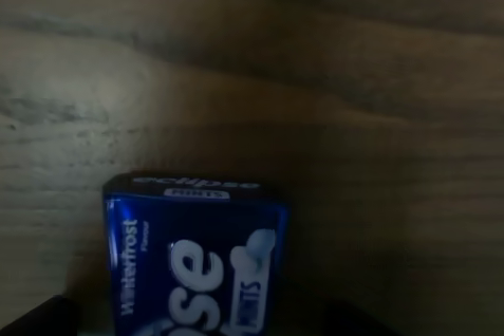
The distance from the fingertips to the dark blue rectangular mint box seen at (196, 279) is 1.4 inches.
